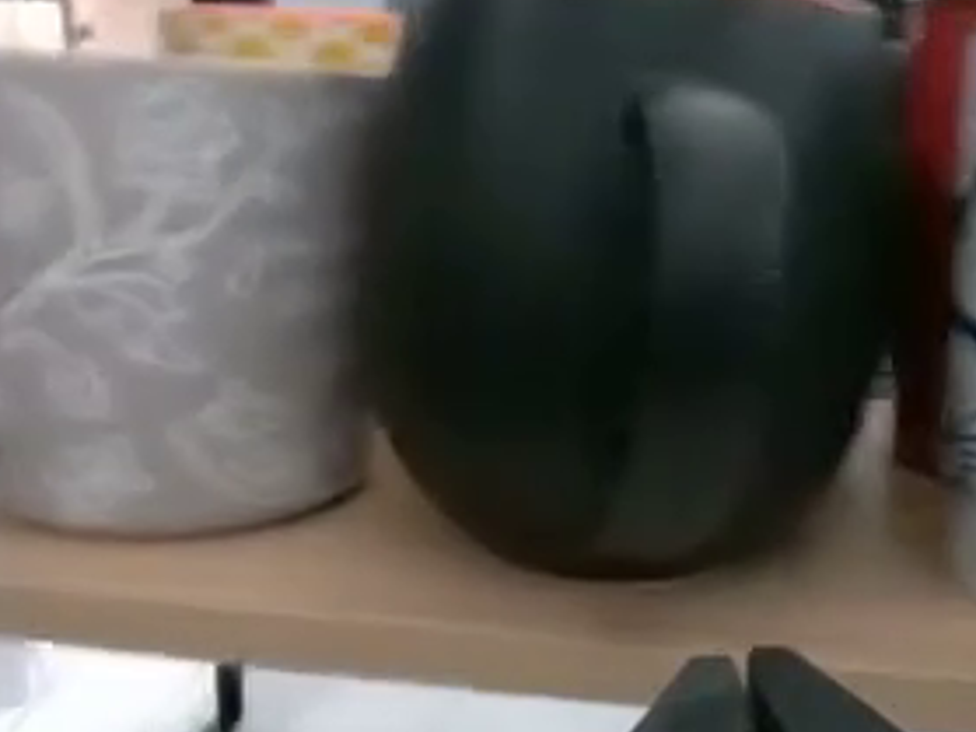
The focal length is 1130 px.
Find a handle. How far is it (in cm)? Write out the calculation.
Pixel: (701, 131)
Opposite edges: (683, 552), (711, 87)
Apparent span = sqrt((711 - 683)^2 + (552 - 87)^2) = 466 px
Actual span: about 6.8 cm
Depth = focal length * actual span / apparent span = 1130 * 6.8 / 466 = 16.5 cm
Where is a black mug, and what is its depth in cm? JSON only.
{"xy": [585, 292], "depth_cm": 17.3}
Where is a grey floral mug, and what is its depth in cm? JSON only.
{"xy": [117, 187], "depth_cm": 18.9}
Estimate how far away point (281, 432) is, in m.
0.221
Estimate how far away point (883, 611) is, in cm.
21.2
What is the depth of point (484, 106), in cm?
17.5
